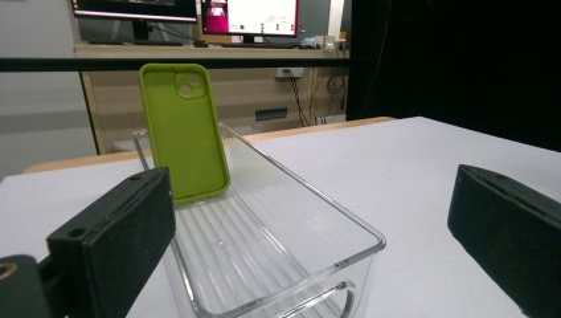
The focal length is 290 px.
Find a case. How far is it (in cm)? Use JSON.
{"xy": [184, 133], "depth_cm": 32.1}
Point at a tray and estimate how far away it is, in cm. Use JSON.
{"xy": [344, 235], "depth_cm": 17.6}
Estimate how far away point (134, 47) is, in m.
1.256
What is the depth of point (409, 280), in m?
0.225
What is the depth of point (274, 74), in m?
1.630
